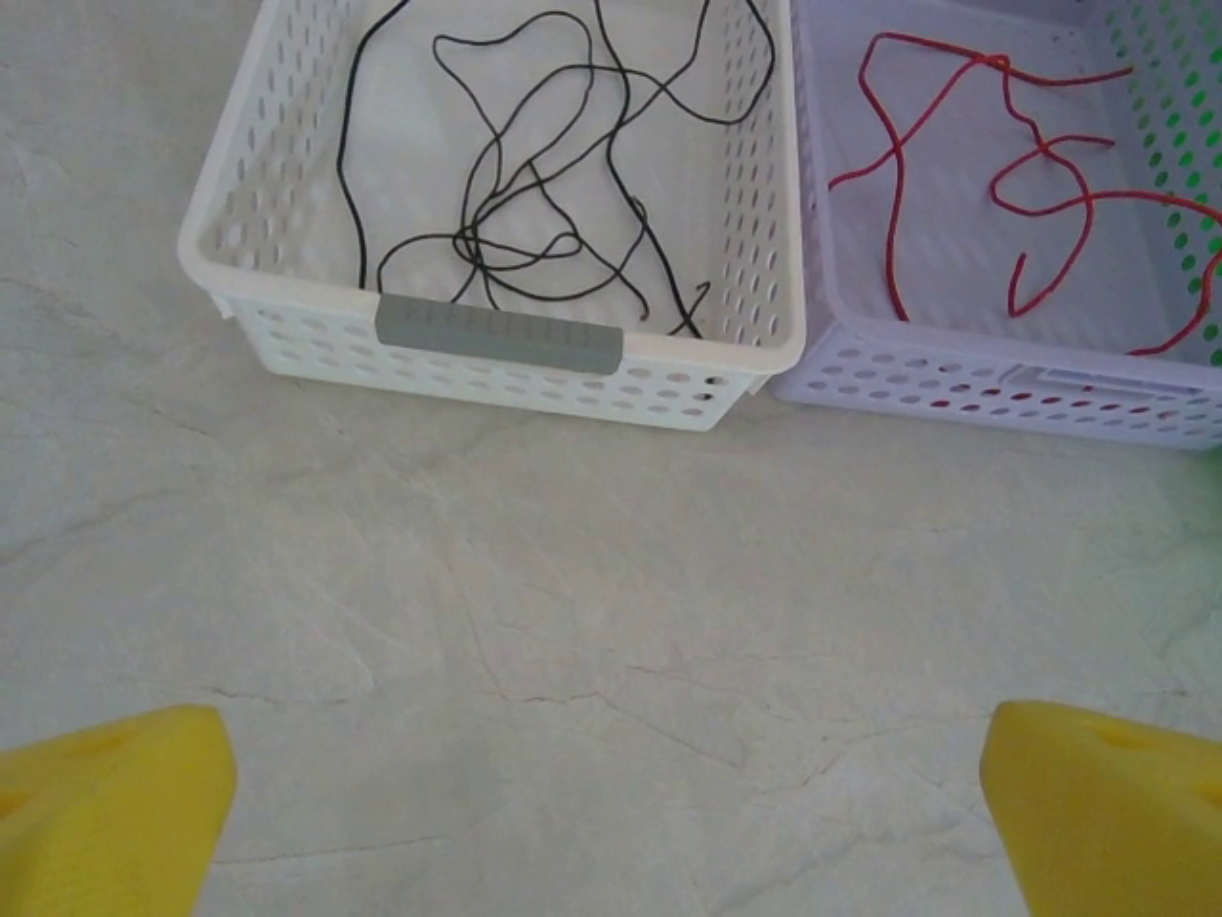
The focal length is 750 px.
Operator: Is the white basket at (264, 243) closer to the image's right edge than to its left edge? Answer in JSON.
Robot: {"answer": "no"}
Operator: Suppose the image is cut in two down the middle and only the left piece is saved. Is the grey strip at (409, 323) in the saved piece? Answer in JSON.
Robot: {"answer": "yes"}
